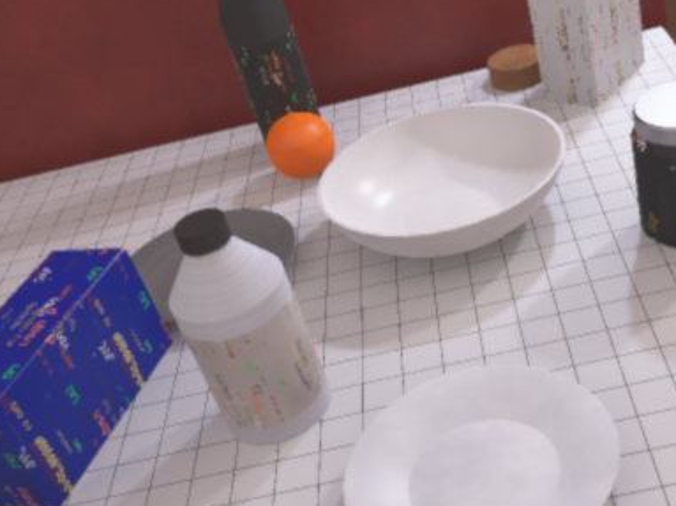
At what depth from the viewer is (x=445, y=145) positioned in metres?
0.810

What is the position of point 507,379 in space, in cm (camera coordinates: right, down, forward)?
(10.2, 7.6, 56.5)

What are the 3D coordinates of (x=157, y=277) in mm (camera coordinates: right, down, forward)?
(-145, 20, 800)

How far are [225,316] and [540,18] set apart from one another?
1.465 feet

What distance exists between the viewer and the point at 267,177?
0.908 m

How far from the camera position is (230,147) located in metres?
0.986

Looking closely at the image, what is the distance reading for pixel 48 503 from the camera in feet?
1.978

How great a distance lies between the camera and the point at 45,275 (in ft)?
2.217

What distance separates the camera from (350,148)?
0.794 metres

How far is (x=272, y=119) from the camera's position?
35.61 inches

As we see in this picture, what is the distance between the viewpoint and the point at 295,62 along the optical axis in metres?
0.888

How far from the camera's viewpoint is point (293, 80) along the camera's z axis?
89.0 cm

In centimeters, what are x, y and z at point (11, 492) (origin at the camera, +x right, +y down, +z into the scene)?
(-19.9, 14.8, 60.8)
